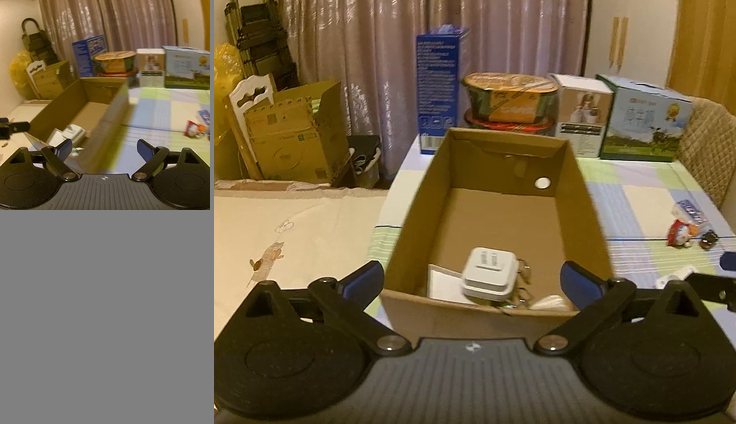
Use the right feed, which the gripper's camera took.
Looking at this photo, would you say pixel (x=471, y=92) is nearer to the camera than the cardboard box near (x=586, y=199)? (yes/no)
no
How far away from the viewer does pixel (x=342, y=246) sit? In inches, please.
29.8 inches
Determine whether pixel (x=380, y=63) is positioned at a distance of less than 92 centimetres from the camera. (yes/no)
no
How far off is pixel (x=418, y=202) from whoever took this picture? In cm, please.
32.3 centimetres
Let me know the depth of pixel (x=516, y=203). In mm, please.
508 millimetres
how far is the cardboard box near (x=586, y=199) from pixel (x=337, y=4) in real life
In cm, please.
168.6 centimetres
